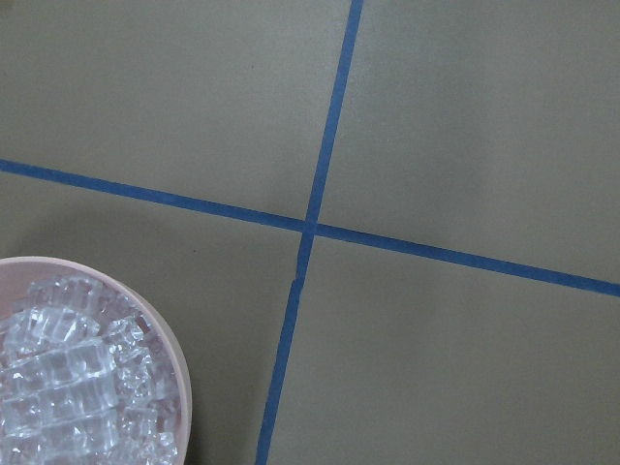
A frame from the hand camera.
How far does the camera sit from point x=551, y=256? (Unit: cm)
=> 36.8 centimetres.
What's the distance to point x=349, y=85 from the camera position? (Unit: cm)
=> 38.5 centimetres.
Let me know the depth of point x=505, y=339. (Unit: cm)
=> 36.3 centimetres.
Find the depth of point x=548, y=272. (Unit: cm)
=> 36.7 centimetres.
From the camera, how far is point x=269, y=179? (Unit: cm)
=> 37.8 centimetres.
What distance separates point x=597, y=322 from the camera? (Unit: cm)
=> 36.3 centimetres.
